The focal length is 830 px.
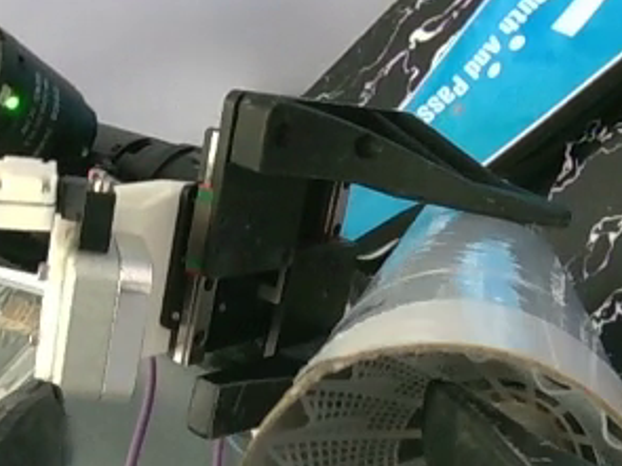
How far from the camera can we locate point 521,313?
149 millimetres

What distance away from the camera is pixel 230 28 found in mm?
789

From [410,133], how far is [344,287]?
6.6cm

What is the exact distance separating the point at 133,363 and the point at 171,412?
543 mm

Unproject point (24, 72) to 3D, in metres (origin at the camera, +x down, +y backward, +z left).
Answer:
(-0.055, -0.280, 0.098)

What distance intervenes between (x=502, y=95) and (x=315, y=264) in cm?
34.5

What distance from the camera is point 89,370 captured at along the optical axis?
0.219 m

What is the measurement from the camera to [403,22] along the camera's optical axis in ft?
2.454

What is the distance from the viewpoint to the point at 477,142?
0.608 meters

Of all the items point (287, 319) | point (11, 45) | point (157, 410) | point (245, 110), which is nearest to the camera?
point (245, 110)

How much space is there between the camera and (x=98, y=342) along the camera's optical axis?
0.717 ft

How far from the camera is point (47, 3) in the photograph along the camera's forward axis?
717mm

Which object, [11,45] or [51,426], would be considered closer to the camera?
[51,426]

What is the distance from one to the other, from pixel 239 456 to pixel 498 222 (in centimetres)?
44.1

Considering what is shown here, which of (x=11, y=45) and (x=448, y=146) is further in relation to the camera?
(x=448, y=146)

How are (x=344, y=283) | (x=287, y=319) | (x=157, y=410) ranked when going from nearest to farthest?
(x=287, y=319), (x=344, y=283), (x=157, y=410)

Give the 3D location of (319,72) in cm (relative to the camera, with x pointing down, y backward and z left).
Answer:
(-16.1, -85.3, -0.7)

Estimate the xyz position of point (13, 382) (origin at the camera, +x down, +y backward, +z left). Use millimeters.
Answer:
(181, -966, 360)

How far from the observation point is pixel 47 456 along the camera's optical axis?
0.132m

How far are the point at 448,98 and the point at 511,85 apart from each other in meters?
0.057

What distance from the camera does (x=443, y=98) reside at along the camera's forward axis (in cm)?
65.4

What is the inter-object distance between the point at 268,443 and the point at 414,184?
15.1cm

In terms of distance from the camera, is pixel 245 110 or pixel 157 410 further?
pixel 157 410
